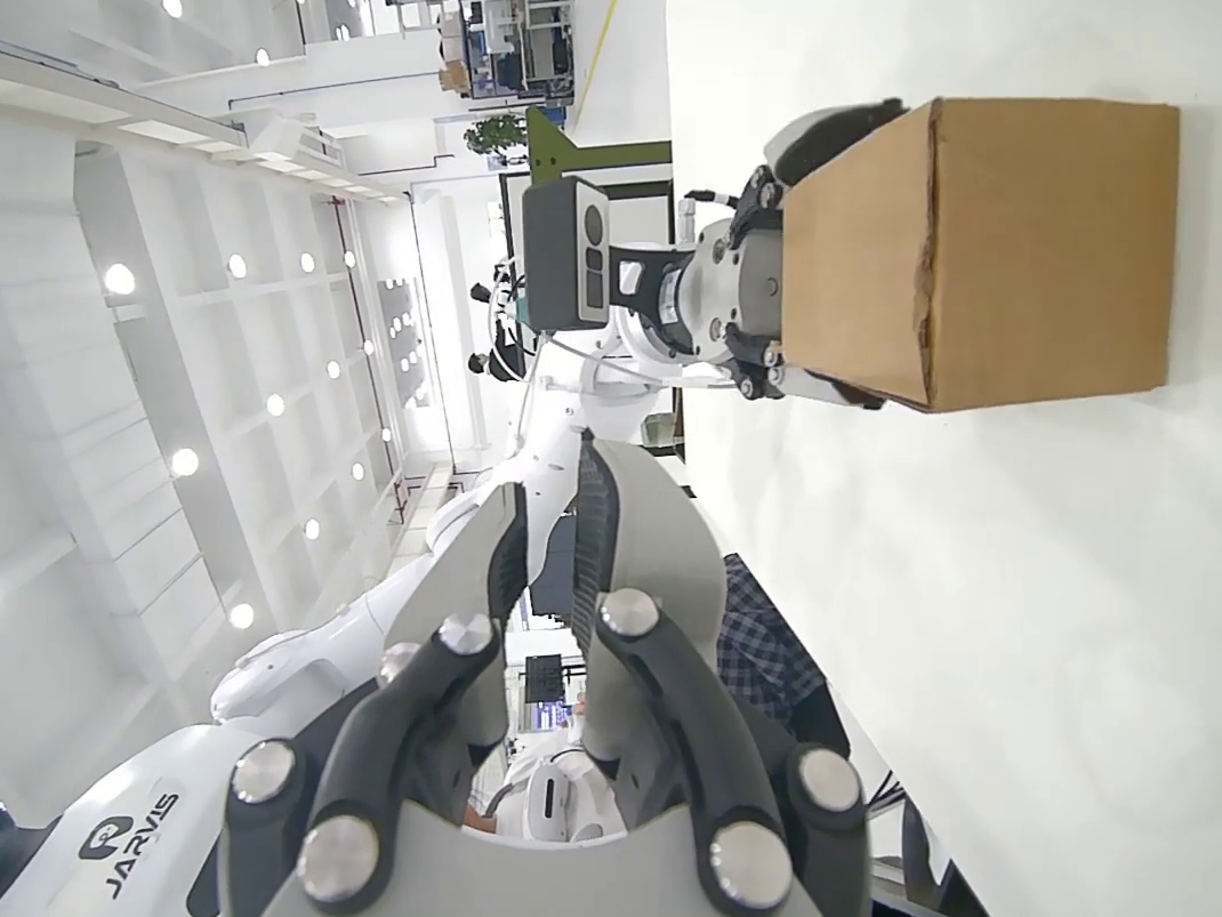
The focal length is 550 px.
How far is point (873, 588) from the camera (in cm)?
33.8
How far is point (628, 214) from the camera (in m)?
1.137
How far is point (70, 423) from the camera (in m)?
3.595
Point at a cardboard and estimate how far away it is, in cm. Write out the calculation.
Pixel: (982, 254)
Opposite edges: (981, 99), (981, 405)
Size in pixels = 405 - 99 = 306 px
Actual size ≈ 8.0 cm
Depth = focal length × actual size / size in pixels = 550 × 8.0 / 306 = 14.4 cm
